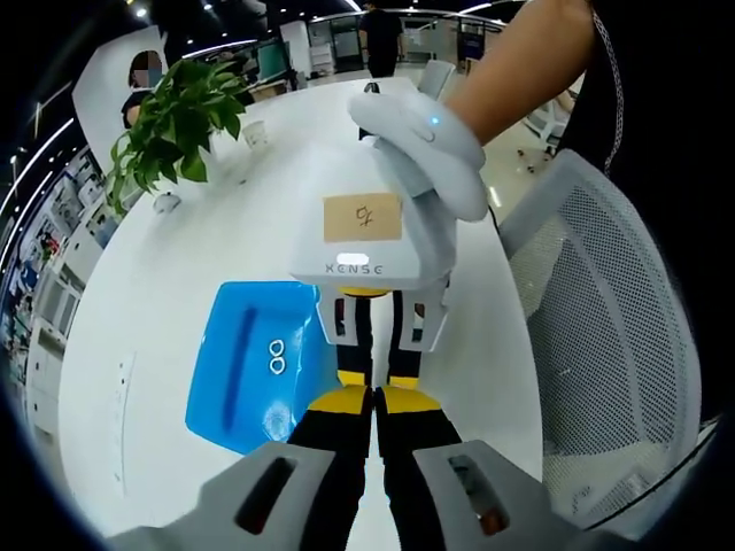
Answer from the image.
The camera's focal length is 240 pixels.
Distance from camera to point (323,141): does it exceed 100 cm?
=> no
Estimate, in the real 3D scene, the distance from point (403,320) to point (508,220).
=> I get 24.6 cm.
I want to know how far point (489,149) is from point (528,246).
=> roughly 217.8 cm
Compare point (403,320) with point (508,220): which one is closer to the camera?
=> Point (403,320) sits closer.
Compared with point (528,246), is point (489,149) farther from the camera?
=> yes
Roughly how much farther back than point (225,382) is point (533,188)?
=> 3.8 cm behind.
